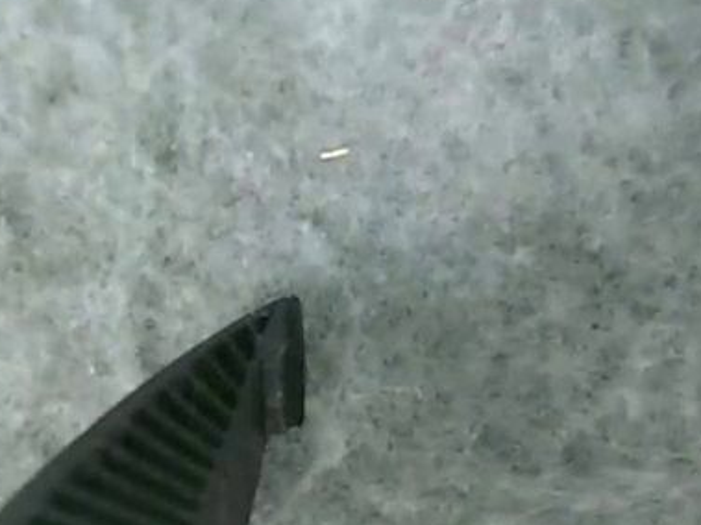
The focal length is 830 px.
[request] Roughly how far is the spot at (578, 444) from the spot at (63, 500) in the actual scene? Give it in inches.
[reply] 3 in.
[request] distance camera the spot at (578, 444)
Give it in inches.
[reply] 5 in.
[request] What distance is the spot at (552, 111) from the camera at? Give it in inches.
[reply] 5 in.
